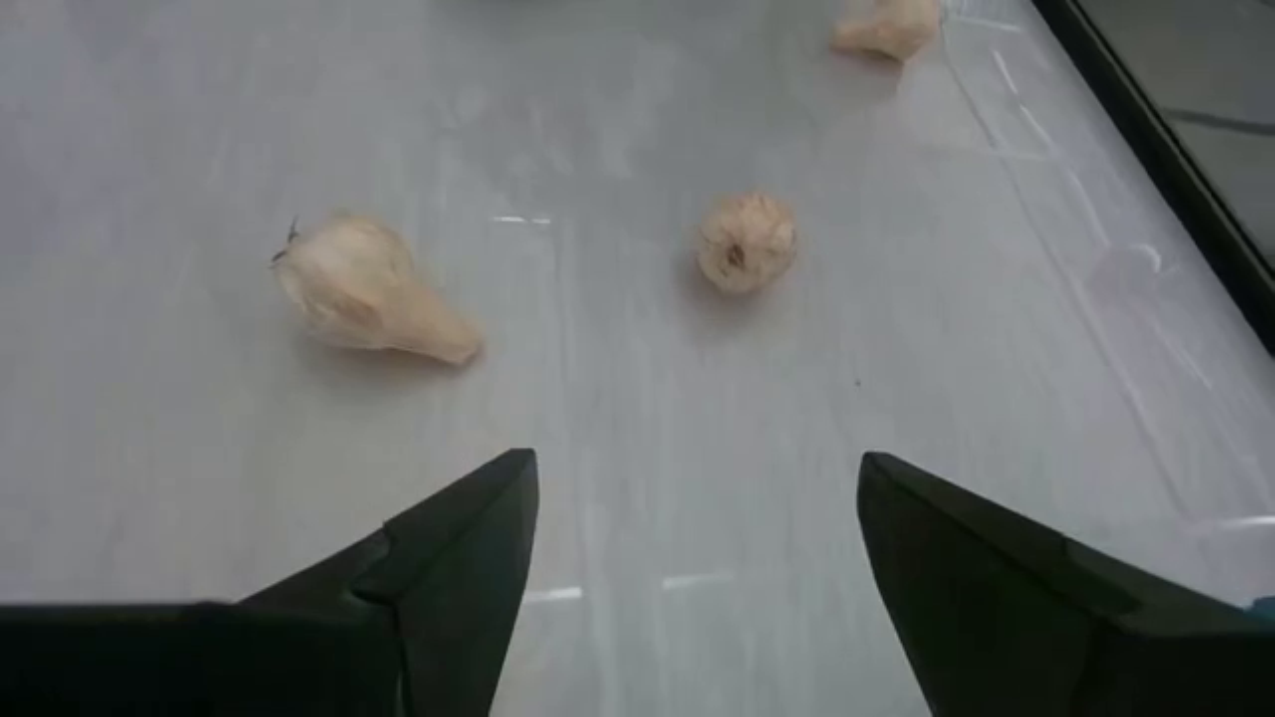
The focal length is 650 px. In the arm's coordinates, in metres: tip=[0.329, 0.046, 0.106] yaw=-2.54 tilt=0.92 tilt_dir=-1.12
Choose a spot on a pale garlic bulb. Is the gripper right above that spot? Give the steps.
Pale garlic bulb: pixel (873, 36)
Where the gripper would land: (606, 604)
Offset right in the image ~ 0.149 m
Offset up in the image ~ 0.330 m
Image right, in the arm's axes = (cos(yaw), sin(yaw)) = (cos(-2.54), sin(-2.54)) = (-0.824, -0.566)
Image up, in the arm's axes = (-sin(yaw), cos(yaw)) = (0.566, -0.824)
Move = offset right * image right + offset up * image up = 0.149 * (-0.824, -0.566) + 0.330 * (0.566, -0.824) = (0.064, -0.356) m
Goal = tip + move = (0.329, 0.046) + (0.064, -0.356) = (0.393, -0.310) m
Distance to move = sqrt(0.064**2 + (-0.356)**2) = 0.362 m
Lined up (within 0.02 m)? 0.362 >= 0.02, so no
